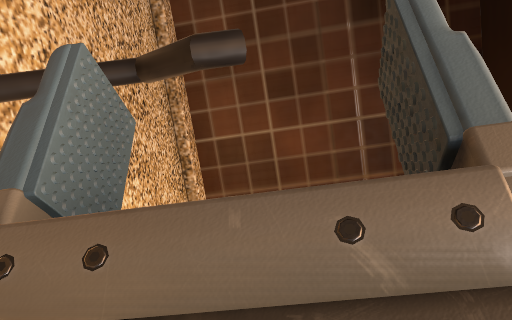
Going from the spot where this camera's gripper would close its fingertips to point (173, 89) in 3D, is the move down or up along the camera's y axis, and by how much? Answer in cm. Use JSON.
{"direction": "up", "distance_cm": 9.6}

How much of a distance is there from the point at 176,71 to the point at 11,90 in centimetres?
8.6

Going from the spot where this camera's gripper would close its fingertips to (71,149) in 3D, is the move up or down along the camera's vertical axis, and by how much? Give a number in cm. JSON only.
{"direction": "down", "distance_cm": 2.8}

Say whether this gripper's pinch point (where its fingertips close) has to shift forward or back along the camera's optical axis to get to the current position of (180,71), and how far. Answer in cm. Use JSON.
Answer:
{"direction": "forward", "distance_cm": 6.0}

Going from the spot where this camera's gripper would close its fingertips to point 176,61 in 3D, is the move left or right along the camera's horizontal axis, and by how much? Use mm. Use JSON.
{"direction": "left", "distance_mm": 32}

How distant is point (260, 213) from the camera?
6.8 cm

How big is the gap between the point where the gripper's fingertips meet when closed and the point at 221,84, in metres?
0.702

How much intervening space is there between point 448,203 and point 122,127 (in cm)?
10.7

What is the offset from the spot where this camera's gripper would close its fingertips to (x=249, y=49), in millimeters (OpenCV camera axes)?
(-8, -190, 669)

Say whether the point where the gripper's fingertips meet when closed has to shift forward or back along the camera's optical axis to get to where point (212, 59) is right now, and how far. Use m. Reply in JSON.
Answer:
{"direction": "forward", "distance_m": 0.048}

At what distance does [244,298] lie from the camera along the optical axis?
6.0cm

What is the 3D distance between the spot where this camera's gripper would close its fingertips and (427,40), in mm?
57

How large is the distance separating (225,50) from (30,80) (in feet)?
0.346

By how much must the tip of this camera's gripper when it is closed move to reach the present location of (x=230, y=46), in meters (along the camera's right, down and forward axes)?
(-0.007, -0.019, 0.047)

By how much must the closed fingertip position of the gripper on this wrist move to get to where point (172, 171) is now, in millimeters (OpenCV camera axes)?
(-141, 51, 569)

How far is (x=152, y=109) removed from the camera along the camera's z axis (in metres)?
0.641

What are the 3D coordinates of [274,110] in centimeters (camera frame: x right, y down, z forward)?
(3.8, -10.1, 81.6)

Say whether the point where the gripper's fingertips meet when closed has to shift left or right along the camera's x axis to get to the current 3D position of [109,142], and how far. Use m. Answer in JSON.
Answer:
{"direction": "left", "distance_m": 0.042}

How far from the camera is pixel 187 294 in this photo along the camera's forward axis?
6.2 cm

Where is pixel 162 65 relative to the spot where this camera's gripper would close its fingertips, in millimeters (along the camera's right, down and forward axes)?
(-41, -15, 66)
